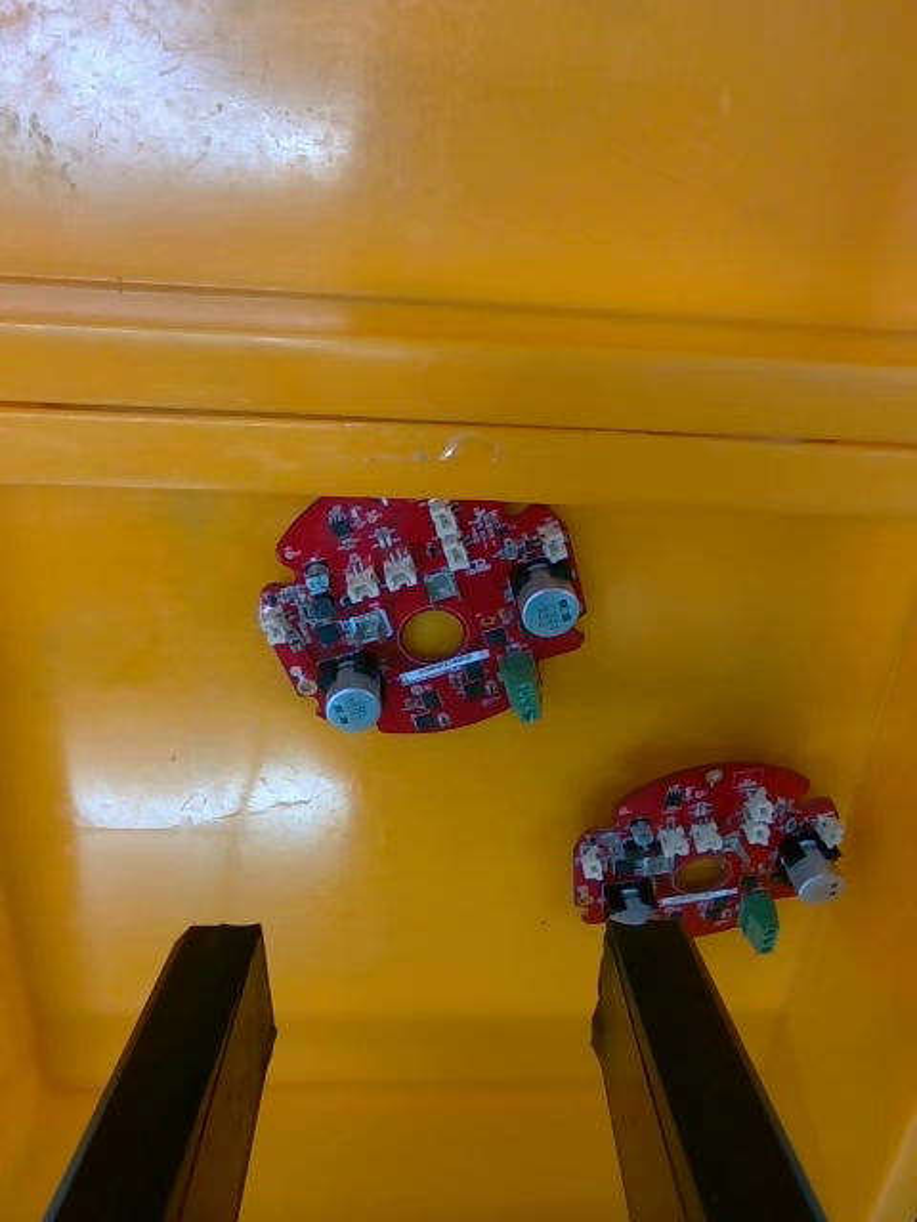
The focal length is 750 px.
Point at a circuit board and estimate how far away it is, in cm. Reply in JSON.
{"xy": [354, 583], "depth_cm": 21.0}
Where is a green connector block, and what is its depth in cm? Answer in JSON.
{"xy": [755, 913], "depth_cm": 27.0}
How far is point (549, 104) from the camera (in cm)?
18.0
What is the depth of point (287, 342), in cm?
13.9
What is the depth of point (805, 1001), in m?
0.29
